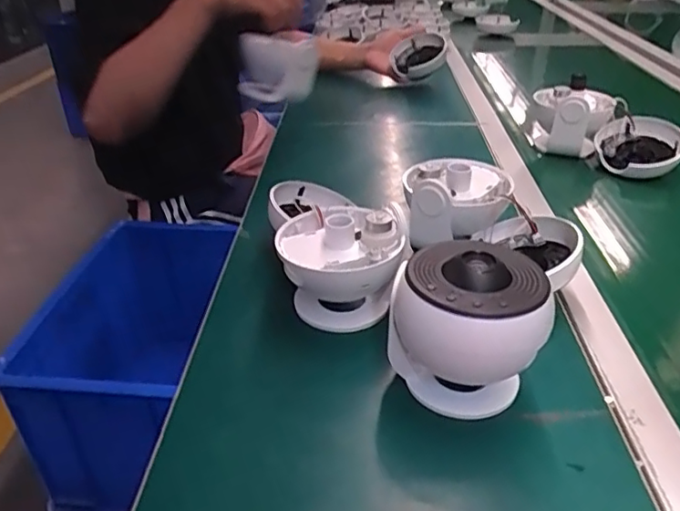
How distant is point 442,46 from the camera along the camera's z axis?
1118 millimetres

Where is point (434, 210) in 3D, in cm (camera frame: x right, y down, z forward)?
(9.7, -4.6, 59.1)

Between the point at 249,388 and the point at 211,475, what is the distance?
8.7cm

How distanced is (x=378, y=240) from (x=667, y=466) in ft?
0.91

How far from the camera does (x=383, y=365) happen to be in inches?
19.71

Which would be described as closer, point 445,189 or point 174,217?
point 445,189

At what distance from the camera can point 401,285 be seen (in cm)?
44.1

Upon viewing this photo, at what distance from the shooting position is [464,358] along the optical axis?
1.369 ft

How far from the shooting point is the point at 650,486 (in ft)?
1.29

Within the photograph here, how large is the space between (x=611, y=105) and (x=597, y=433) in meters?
0.58

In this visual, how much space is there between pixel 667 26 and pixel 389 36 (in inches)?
61.17

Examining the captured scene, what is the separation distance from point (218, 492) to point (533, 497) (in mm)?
220

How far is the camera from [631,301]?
1.17 meters

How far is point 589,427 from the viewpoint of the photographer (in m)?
0.44

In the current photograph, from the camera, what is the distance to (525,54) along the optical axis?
208.2cm

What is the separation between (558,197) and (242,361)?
0.61 metres

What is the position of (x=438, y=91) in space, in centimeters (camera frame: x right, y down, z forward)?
(20.5, -33.8, 119.5)

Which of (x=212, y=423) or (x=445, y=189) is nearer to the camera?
(x=212, y=423)

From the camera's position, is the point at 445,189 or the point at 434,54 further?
the point at 434,54

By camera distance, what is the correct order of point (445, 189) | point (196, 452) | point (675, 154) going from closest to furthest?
point (196, 452) < point (445, 189) < point (675, 154)

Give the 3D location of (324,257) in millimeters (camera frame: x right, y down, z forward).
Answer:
(-13, 2, 510)

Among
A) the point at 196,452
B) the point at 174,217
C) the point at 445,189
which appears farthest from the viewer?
the point at 174,217

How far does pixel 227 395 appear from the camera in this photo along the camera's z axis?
486mm
